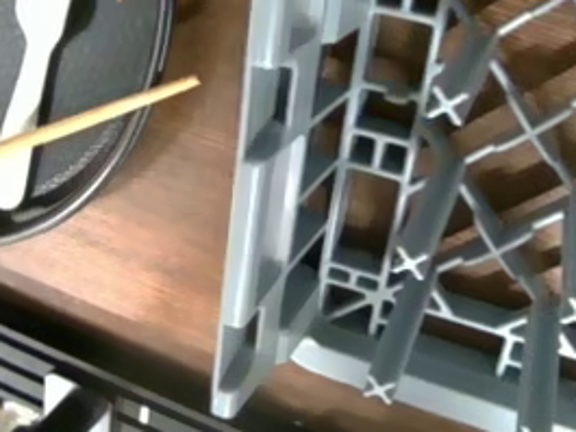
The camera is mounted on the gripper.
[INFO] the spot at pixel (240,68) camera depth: 12.5 in
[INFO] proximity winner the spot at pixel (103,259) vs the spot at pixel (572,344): The spot at pixel (572,344)
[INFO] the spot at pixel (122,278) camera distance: 15.9 in
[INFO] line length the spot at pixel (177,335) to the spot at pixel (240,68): 6.6 in
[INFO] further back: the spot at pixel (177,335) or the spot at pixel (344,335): The spot at pixel (177,335)
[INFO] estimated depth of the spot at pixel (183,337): 16.0 in
